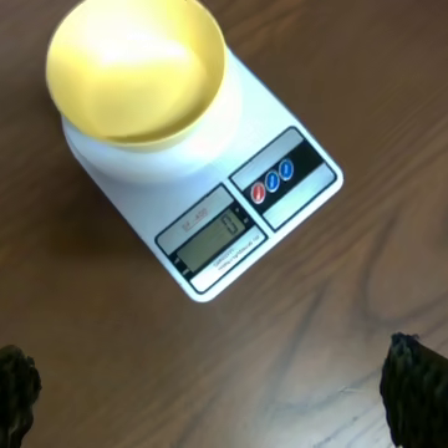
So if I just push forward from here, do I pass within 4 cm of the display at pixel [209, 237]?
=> no
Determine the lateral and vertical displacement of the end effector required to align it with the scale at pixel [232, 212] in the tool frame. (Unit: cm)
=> right by 1.7 cm; down by 5.4 cm
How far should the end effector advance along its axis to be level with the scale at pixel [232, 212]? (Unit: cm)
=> 20.9 cm
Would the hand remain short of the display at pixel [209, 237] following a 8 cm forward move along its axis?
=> yes
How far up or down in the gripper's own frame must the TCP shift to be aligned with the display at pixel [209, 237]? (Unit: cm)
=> down by 6.9 cm
